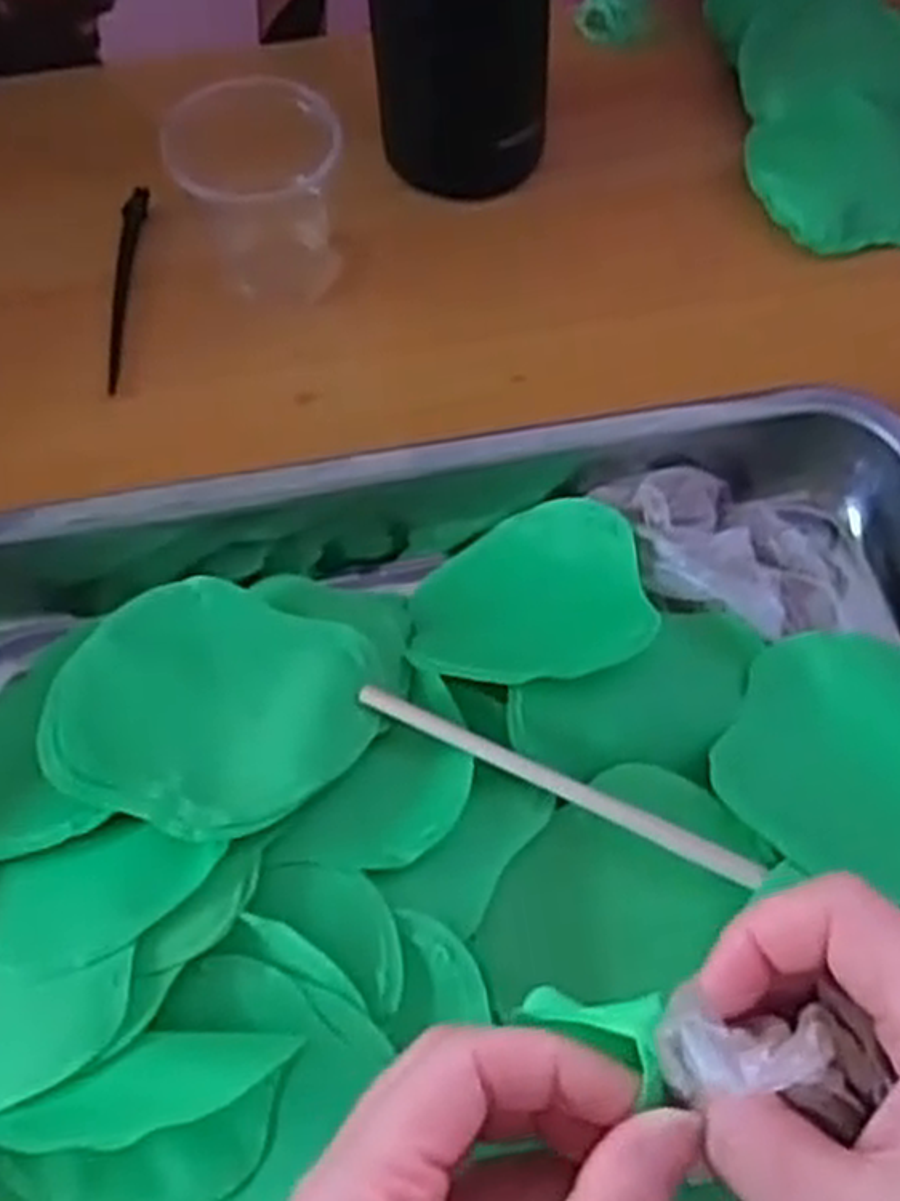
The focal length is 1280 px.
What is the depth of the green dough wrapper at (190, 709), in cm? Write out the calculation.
Endpoints: (73, 653), (356, 762)
Actual size ≈ 9.0 cm
Size in the image = √((356 - 73)² + (762 - 653)²) = 303 px
Distance = focal length · actual size / size in the image = 1280 · 9.0 / 303 = 38.0 cm
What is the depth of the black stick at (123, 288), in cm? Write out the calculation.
Endpoints: (143, 186), (107, 393)
Actual size ≈ 8.4 cm
Size in the image = √((143 - 107)² + (393 - 186)²) = 210 px
Distance = focal length · actual size / size in the image = 1280 · 8.4 / 210 = 51.2 cm
